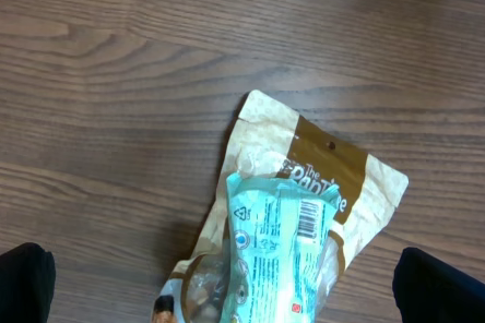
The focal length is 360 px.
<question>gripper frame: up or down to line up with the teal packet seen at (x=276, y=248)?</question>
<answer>down</answer>
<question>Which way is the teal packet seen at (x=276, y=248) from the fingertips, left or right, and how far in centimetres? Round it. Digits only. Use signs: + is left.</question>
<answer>-4</answer>
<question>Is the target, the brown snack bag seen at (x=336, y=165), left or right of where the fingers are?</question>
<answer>right</answer>
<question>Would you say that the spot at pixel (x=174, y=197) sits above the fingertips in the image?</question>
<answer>yes</answer>
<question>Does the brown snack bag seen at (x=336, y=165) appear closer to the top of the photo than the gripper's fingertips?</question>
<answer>yes</answer>
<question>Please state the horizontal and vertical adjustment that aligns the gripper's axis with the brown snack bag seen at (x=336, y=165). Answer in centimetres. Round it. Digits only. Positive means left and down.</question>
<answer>(-9, 7)</answer>
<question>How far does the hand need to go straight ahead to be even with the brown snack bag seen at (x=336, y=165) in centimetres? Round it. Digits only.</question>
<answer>17</answer>
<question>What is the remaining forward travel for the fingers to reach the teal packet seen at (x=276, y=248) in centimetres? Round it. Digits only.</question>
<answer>11</answer>
